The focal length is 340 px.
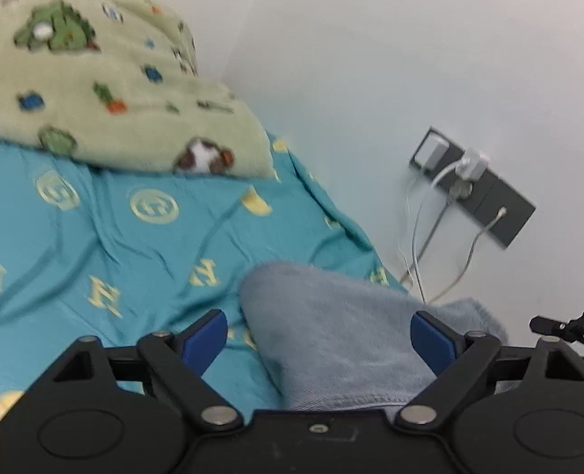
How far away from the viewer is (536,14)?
1.188 ft

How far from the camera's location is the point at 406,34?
57.7cm

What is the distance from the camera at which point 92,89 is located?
1.558 ft

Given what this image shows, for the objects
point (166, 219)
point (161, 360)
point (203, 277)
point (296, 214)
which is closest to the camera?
point (161, 360)

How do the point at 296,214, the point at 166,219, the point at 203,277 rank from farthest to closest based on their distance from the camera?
the point at 296,214 → the point at 166,219 → the point at 203,277

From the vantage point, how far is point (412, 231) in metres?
0.601

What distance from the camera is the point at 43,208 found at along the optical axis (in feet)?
1.143

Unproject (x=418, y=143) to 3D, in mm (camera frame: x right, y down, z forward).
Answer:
(231, -175, 580)

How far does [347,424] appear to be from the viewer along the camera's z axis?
0.189 ft

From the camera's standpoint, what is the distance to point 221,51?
1.112 meters

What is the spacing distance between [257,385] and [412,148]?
1.633ft

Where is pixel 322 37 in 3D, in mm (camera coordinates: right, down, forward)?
(71, -517, 768)

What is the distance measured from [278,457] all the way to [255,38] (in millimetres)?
1222

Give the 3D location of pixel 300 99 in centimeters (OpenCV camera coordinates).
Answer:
(1.7, -36.4, 84.6)

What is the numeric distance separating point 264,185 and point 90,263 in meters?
0.332

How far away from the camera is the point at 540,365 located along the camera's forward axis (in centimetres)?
6.7

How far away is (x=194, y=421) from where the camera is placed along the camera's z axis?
5.9cm

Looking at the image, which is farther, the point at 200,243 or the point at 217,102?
the point at 217,102

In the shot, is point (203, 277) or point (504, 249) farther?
point (504, 249)

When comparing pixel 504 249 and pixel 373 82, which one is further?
pixel 373 82

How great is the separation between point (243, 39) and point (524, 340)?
124.5 centimetres

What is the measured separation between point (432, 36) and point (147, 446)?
708 mm

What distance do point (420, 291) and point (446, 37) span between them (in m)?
0.489
